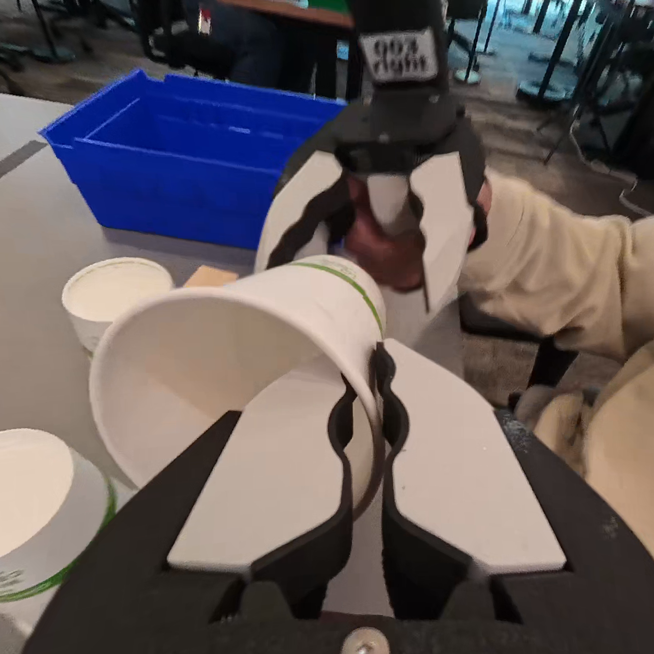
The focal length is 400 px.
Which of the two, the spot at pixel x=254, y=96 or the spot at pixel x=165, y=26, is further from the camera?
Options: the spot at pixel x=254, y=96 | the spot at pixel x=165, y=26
the spot at pixel x=165, y=26
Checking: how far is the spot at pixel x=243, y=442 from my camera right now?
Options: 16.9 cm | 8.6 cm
8.6 cm
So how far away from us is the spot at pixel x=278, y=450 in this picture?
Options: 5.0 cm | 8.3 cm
8.3 cm
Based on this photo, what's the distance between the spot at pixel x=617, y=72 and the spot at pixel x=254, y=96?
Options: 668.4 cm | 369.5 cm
369.5 cm
